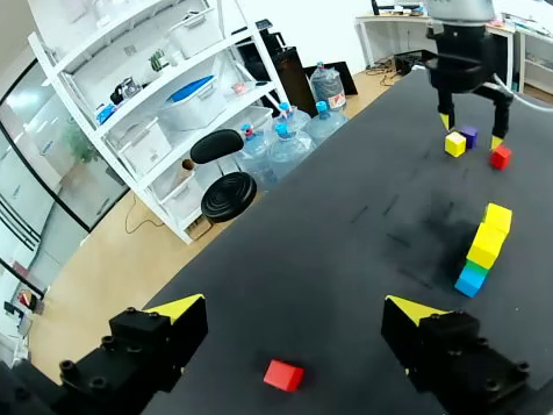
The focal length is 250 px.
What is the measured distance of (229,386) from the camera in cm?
25.5

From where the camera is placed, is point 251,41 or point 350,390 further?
point 251,41

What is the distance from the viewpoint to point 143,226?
6.875 feet

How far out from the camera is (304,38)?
6.451ft

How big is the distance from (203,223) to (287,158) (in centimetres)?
85.0

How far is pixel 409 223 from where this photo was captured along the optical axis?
31.3 cm

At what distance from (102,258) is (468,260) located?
9.284 feet

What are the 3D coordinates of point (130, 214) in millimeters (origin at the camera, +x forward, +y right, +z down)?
(2379, -1627, 73)

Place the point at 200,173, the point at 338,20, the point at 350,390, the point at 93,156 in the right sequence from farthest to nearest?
the point at 93,156, the point at 338,20, the point at 200,173, the point at 350,390

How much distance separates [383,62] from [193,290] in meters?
3.307

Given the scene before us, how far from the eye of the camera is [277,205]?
1.448 ft

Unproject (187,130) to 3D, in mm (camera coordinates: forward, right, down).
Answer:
(1464, -582, -495)

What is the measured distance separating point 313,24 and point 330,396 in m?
2.655

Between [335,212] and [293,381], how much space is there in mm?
257

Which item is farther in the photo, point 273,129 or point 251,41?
point 251,41

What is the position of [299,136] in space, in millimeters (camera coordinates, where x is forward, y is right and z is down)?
(1278, 119, -382)

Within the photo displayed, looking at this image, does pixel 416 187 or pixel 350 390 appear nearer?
pixel 350 390

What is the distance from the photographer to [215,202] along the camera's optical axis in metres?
1.216

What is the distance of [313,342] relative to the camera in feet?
0.860

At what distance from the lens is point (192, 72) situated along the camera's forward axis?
1.570 meters

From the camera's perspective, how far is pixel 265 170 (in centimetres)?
142.8

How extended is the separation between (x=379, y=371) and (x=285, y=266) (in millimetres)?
198

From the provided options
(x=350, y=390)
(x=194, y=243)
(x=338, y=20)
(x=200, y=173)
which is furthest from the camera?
(x=338, y=20)
